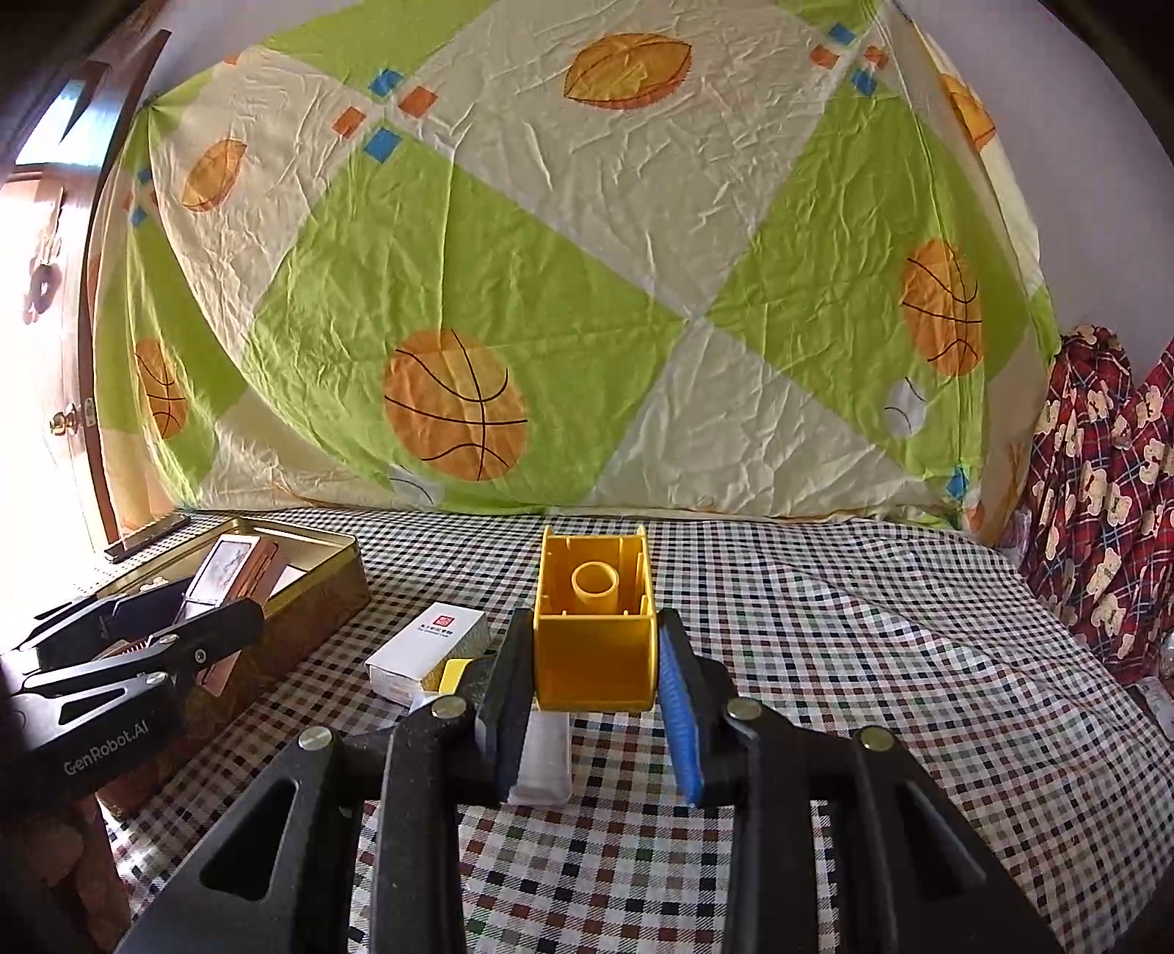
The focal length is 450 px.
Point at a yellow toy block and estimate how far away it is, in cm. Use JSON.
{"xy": [593, 632], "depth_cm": 10.9}
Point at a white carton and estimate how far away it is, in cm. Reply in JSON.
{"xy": [430, 639], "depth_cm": 24.5}
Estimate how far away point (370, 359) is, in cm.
41.7
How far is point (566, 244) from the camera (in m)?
0.376
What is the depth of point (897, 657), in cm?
24.2
